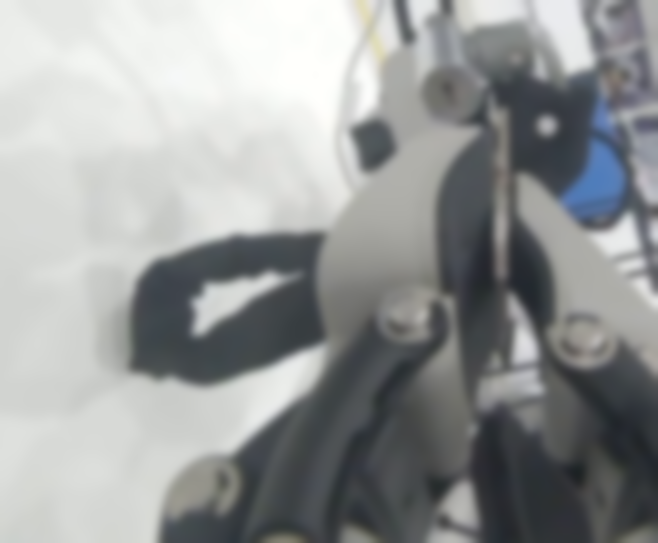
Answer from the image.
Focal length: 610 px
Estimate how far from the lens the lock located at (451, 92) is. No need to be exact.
About 17 centimetres.
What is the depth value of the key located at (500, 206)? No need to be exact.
About 12 centimetres.
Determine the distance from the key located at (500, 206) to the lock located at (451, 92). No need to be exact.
About 7 centimetres.
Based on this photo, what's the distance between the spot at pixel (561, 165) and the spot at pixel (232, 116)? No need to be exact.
About 30 centimetres.
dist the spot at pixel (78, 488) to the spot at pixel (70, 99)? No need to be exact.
About 18 centimetres.
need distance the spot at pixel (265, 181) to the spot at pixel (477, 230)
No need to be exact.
About 36 centimetres.
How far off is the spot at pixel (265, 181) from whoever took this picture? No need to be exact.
About 47 centimetres.
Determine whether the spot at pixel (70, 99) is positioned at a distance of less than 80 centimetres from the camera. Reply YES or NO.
YES.
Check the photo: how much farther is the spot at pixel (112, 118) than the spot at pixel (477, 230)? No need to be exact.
About 23 centimetres.
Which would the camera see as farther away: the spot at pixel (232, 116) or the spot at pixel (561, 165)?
The spot at pixel (232, 116).
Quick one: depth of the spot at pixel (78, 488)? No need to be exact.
About 30 centimetres.
